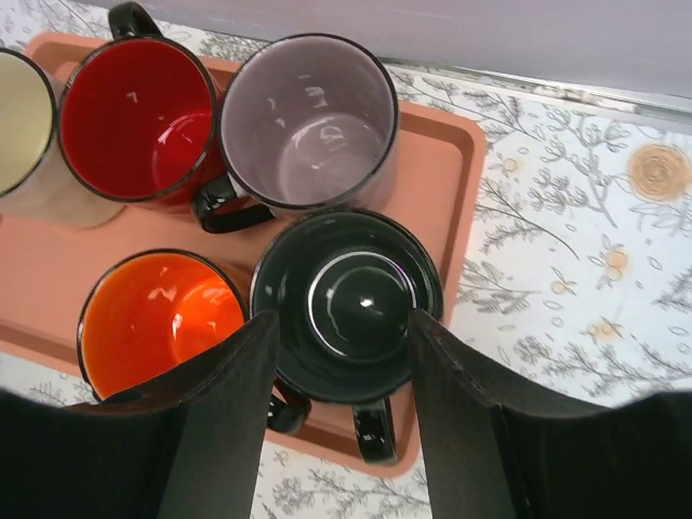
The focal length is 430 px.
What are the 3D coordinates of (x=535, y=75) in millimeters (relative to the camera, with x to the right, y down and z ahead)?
(139, -138, 308)

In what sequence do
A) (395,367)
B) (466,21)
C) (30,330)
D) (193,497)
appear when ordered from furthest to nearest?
1. (30,330)
2. (466,21)
3. (395,367)
4. (193,497)

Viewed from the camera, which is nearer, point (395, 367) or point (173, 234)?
point (395, 367)

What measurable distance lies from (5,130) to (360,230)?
8.49 inches

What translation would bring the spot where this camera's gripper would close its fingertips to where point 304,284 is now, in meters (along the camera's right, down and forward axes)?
(-0.020, -0.009, 0.070)

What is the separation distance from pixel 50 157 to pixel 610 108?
353 millimetres

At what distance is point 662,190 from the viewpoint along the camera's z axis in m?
0.281

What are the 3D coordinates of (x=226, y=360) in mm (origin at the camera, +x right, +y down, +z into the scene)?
(-27, 22, 96)

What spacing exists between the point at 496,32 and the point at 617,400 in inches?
9.97

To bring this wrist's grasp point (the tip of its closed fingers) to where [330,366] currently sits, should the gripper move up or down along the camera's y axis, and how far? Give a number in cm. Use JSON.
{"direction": "down", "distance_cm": 3.1}

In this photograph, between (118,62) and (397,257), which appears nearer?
(397,257)

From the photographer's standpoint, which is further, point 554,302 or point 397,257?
point 554,302

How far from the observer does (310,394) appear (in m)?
0.193

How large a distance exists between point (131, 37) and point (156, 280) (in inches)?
5.09

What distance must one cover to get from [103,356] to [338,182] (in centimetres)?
17.2

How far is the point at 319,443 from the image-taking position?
25.8cm

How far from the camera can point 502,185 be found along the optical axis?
0.962 feet

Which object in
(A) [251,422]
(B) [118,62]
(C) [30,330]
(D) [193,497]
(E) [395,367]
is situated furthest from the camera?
(C) [30,330]

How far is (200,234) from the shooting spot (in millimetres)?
297

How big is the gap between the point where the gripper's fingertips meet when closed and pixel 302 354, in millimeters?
67

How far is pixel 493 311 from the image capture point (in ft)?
0.939

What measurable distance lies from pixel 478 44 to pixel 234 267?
228mm

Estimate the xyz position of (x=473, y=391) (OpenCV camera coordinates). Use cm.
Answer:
(2.3, 2.3, 7.8)

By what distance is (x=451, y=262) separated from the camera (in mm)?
257

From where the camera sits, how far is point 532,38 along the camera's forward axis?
0.275 m

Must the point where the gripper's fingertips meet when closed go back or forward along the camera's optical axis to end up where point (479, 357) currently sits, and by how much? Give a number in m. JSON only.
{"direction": "back", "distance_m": 0.050}

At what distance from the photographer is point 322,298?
0.725 feet
